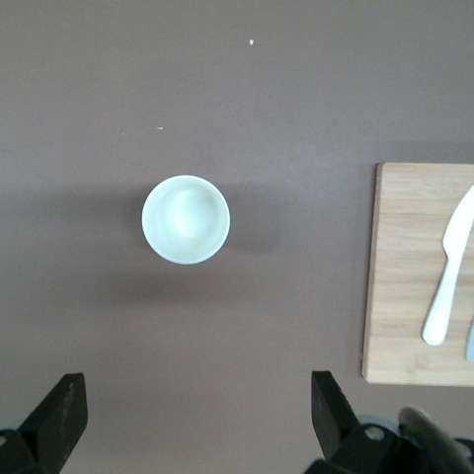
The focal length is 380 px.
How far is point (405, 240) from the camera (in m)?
0.39
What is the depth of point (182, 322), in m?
0.42
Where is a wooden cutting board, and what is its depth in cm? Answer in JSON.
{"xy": [399, 285], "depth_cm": 40.0}
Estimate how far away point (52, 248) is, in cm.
41.7
